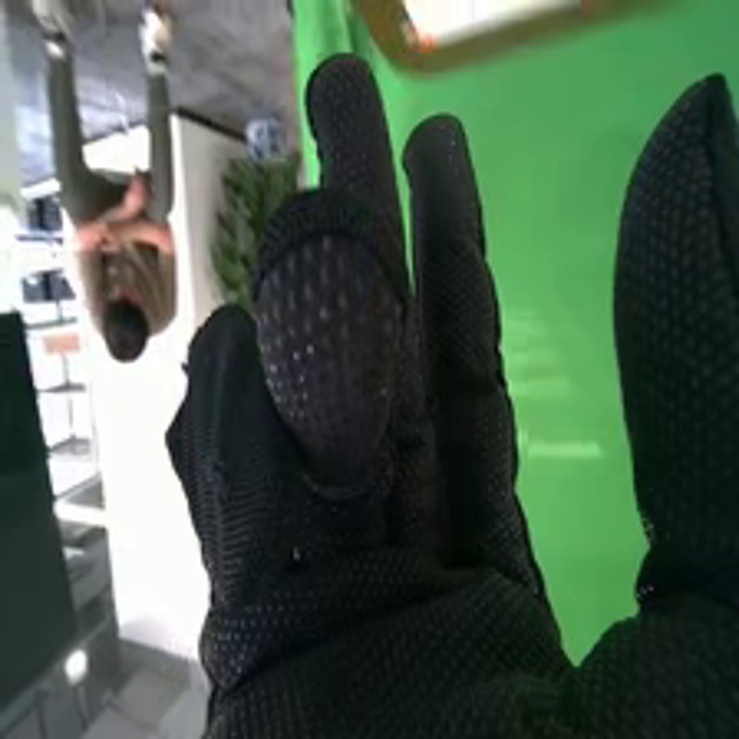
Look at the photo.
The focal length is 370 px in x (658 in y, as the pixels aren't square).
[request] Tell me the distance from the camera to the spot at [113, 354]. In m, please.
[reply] about 1.74 m
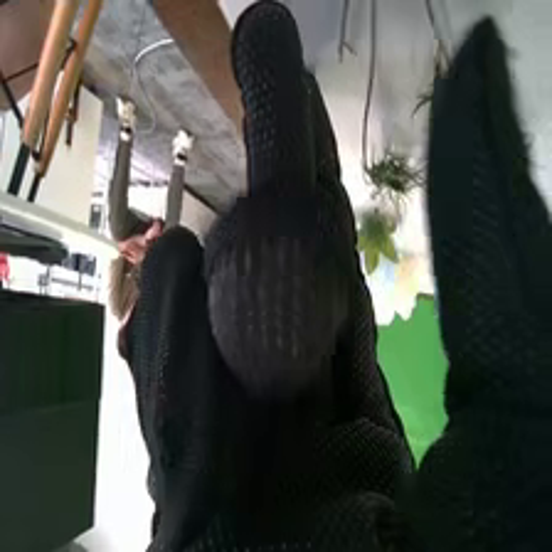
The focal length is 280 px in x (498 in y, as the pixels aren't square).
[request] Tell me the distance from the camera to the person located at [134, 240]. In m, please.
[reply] about 2.08 m
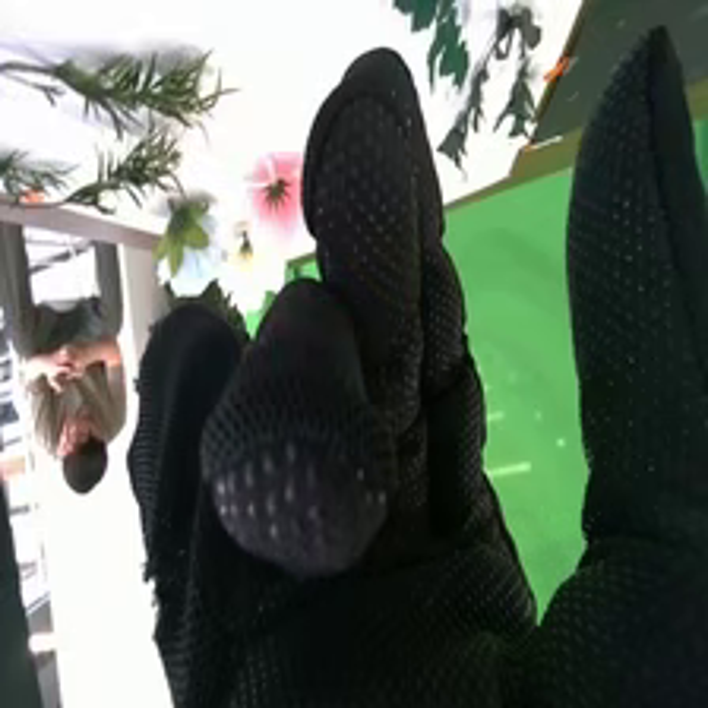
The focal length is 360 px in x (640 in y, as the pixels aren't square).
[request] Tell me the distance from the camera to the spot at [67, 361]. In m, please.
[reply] about 1.88 m
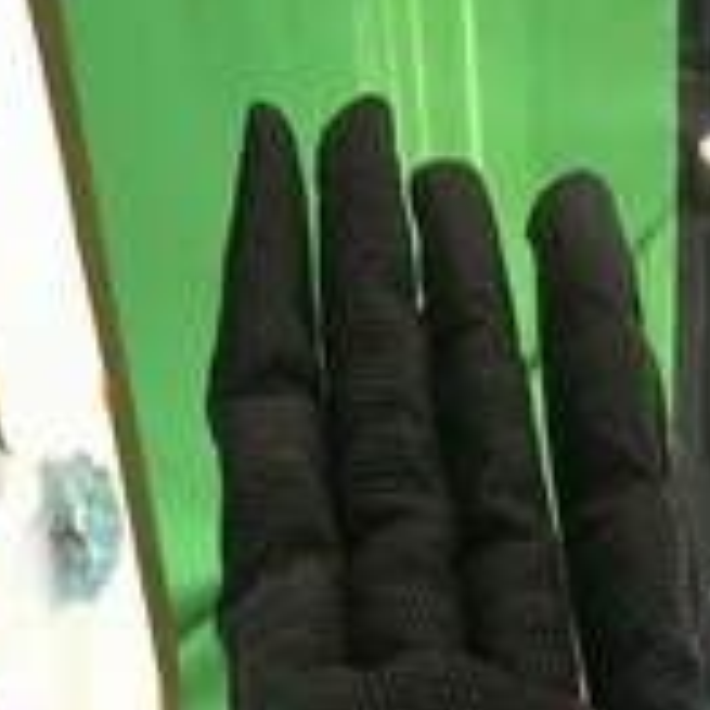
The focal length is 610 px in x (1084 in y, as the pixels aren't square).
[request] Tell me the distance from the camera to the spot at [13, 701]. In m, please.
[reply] about 0.30 m
